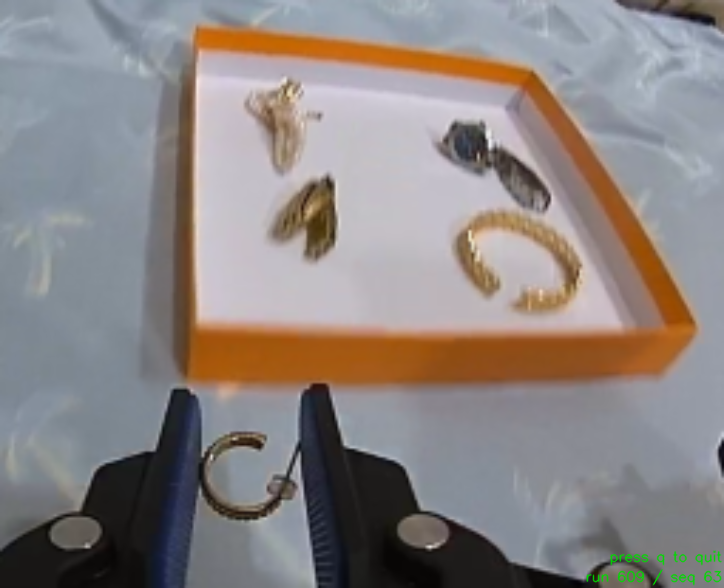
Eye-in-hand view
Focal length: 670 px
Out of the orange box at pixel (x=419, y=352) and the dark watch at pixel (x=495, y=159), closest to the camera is the orange box.
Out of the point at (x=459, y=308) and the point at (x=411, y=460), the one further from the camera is the point at (x=459, y=308).
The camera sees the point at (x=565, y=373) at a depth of 0.26 m.
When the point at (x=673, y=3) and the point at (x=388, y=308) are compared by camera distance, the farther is the point at (x=673, y=3).
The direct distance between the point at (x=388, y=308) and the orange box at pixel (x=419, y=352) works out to 0.05 m.
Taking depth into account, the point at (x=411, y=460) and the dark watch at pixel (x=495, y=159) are 0.19 m apart.
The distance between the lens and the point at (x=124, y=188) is 0.27 m.
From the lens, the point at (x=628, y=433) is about 0.25 m away.
